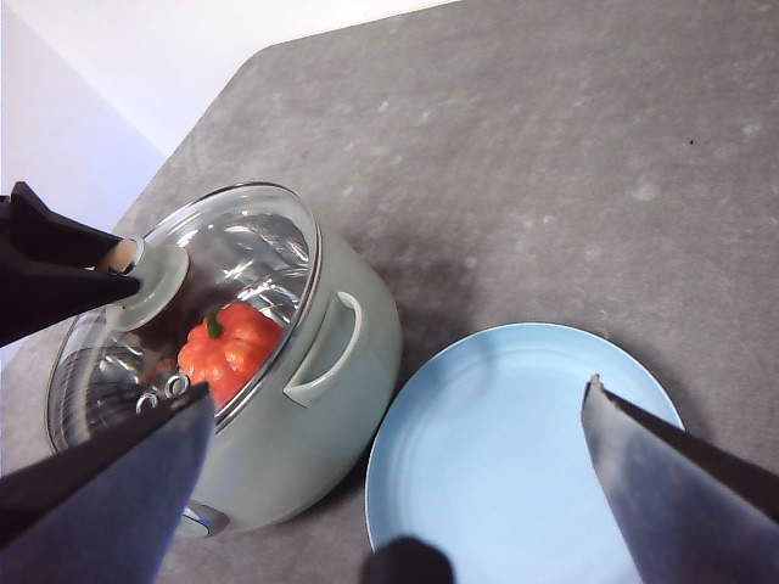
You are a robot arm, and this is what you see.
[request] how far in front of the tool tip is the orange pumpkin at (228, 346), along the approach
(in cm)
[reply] 24.4
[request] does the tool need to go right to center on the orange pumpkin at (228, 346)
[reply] no
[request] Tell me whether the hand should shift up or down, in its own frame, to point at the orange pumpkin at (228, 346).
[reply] down
